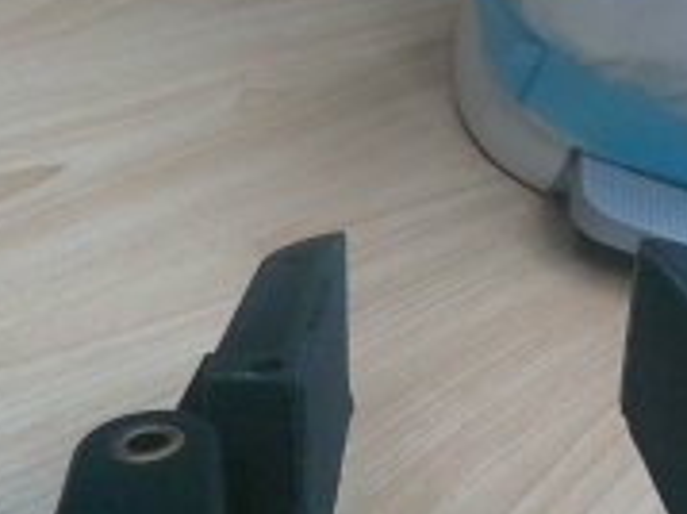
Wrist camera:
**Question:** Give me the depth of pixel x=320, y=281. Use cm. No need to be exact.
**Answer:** ~10cm

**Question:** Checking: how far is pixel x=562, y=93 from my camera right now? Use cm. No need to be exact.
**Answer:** ~26cm

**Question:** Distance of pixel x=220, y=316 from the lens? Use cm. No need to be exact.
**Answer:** ~23cm

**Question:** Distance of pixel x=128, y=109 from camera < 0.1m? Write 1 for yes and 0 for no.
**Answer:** 0

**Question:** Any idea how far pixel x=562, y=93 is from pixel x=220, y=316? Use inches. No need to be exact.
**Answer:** ~5in

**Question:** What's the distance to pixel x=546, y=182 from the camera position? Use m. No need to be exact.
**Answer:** ~0.29m

